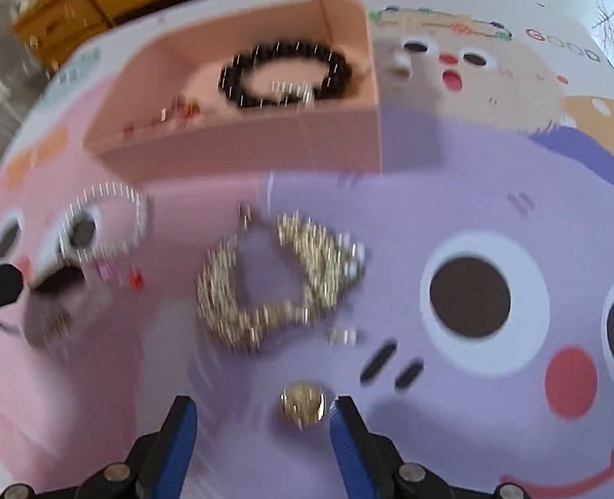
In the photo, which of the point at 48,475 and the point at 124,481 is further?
the point at 48,475

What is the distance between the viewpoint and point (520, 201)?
0.534 ft

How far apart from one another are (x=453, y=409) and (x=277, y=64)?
24.8 centimetres

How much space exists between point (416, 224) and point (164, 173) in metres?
0.146

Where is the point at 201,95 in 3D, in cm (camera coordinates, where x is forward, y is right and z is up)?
(24.3, -7.5, 12.1)

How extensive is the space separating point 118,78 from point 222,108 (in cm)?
8.3

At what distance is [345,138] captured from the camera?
16.1 centimetres

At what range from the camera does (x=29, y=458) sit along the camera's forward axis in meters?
0.146

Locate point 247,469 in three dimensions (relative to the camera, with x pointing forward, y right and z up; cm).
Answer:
(13.0, -2.4, -9.5)

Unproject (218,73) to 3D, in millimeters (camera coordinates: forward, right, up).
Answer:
(252, -65, 144)

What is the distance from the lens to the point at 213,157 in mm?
183

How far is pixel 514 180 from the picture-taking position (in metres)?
0.169

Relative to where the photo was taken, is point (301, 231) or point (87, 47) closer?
point (301, 231)

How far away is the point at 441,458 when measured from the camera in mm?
120

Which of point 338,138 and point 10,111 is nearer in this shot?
point 338,138

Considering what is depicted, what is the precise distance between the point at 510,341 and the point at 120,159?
0.747 ft

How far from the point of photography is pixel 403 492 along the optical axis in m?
0.064

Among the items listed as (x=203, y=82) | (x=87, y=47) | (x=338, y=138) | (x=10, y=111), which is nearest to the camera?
(x=338, y=138)

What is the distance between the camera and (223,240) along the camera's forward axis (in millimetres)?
183

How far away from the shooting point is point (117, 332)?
0.172 metres

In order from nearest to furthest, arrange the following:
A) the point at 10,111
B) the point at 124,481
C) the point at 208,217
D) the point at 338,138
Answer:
the point at 124,481
the point at 338,138
the point at 208,217
the point at 10,111

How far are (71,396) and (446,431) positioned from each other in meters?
0.203

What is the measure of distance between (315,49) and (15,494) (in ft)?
0.910
